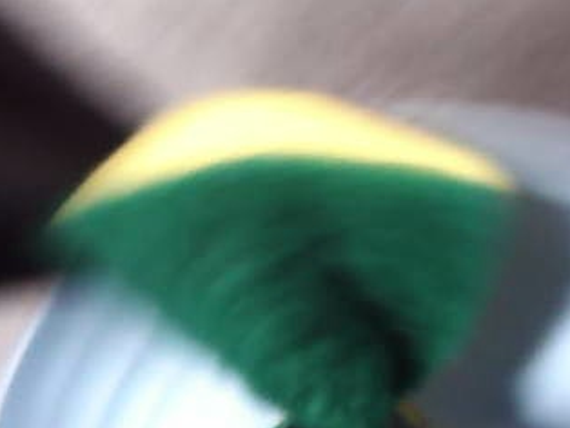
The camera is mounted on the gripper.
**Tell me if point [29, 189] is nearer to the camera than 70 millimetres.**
no

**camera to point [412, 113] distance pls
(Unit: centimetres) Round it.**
29 centimetres.

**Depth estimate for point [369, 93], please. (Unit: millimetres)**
It's 302 millimetres away.

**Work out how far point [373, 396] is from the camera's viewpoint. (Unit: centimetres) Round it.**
I'd estimate 12 centimetres.

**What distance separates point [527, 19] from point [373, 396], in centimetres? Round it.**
It's about 21 centimetres.

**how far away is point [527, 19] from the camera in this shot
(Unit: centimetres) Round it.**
Approximately 29 centimetres.

